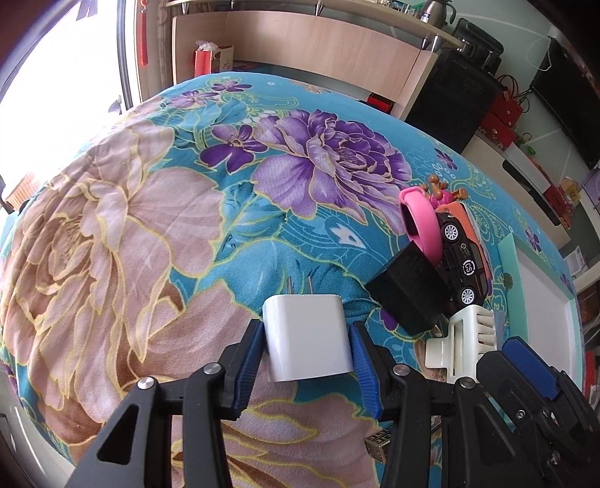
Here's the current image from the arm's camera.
How far from the camera would you say the spot at pixel 152,194 is, in cm? Return JSON.
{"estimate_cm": 15.2}
how far away is the spot at pixel 477,123 from the spot at pixel 381,77
Give it in cm. Return JSON.
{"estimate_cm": 58.3}
Can you estimate how far the spot at pixel 152,194 is from the spot at pixel 378,439, in cm? Return JSON.
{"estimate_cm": 23.4}
